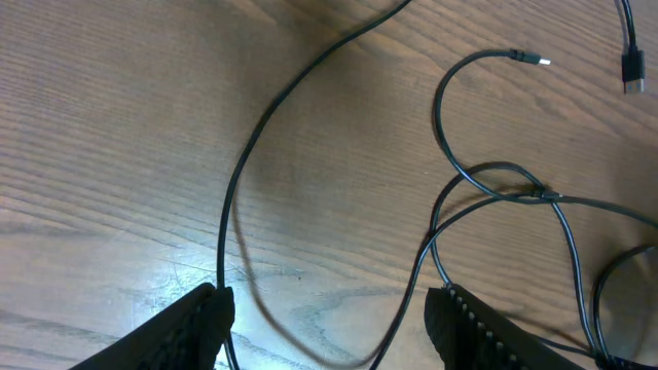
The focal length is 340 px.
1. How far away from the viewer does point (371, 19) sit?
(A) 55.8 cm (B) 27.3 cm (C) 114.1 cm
B
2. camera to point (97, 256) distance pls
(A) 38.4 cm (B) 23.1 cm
B
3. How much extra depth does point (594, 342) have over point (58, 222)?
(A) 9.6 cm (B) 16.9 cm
A
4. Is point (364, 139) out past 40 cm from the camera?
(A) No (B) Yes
A
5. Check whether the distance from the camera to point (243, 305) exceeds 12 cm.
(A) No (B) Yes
B
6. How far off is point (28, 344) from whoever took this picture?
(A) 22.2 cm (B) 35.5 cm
A
